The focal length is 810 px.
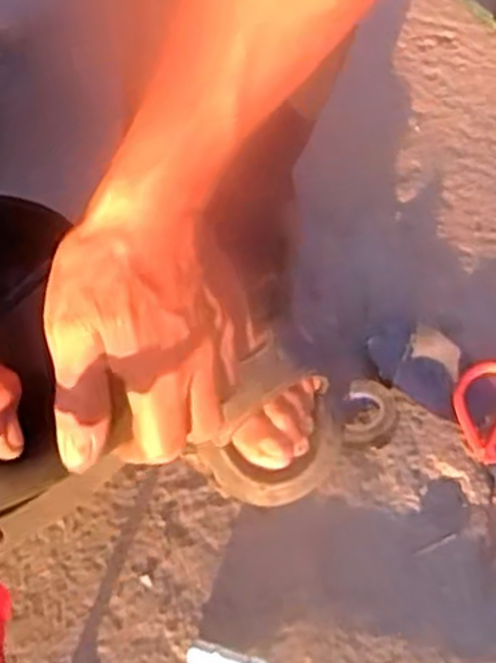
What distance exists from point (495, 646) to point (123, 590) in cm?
25.2

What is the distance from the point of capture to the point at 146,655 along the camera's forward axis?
567 millimetres

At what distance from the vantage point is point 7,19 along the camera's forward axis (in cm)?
103.1

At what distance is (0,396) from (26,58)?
2.637 feet

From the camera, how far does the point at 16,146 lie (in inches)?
40.51

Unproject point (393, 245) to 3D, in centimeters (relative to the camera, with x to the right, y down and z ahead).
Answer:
(15.3, -9.5, 86.4)

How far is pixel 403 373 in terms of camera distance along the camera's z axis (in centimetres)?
72.8

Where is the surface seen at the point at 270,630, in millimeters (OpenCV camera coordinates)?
(14, 191, 584)

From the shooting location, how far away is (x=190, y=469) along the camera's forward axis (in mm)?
651

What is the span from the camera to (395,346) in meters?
0.734

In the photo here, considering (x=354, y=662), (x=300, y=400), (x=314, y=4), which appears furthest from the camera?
(x=300, y=400)

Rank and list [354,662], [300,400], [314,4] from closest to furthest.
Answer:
[314,4] < [354,662] < [300,400]

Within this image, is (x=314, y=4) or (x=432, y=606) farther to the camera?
(x=432, y=606)

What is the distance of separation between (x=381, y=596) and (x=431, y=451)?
0.417 feet

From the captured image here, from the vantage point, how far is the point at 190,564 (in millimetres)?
608

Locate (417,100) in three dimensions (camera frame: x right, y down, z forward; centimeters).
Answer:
(21.8, -29.7, 101.4)

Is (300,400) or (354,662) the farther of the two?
(300,400)

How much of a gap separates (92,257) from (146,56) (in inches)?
31.69

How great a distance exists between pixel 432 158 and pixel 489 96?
177mm

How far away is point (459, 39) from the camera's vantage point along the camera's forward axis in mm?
1129

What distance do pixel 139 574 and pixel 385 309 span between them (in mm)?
326

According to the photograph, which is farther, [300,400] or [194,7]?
[300,400]

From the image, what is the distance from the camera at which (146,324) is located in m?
0.377
